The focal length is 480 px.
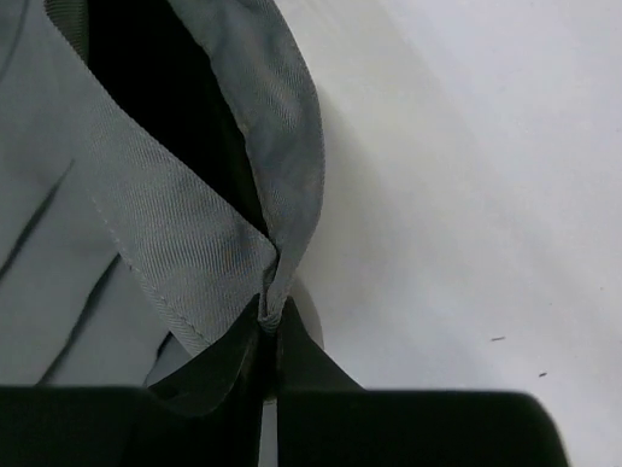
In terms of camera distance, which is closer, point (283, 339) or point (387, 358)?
point (283, 339)

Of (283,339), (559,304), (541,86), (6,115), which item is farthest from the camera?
(559,304)

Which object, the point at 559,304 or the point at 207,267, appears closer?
the point at 207,267

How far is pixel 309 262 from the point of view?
0.261 meters

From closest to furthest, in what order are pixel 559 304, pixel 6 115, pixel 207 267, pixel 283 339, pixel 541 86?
1. pixel 283 339
2. pixel 207 267
3. pixel 6 115
4. pixel 541 86
5. pixel 559 304

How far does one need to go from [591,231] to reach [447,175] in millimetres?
86

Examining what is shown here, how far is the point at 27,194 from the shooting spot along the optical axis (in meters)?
0.231

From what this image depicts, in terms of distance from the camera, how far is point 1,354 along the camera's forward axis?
0.246 m

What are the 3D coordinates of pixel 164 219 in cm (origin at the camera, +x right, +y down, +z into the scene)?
(-4.6, -0.4, 14.7)

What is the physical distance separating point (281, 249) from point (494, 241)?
158 mm

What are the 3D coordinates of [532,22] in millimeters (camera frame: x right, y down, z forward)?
(110, -105, 241)

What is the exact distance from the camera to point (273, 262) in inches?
5.79

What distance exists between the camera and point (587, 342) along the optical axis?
27.5 cm

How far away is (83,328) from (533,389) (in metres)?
0.259

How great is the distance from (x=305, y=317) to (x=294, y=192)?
0.426ft

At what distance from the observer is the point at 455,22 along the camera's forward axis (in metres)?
0.240

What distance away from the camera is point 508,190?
257 millimetres

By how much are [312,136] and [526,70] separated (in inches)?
6.04

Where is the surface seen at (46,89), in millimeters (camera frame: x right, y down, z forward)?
(-128, -70, 224)

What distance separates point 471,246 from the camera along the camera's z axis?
263 mm

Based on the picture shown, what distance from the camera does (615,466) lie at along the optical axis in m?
0.292

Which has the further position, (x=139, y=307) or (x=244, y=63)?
(x=139, y=307)

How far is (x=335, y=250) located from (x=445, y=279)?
0.064m
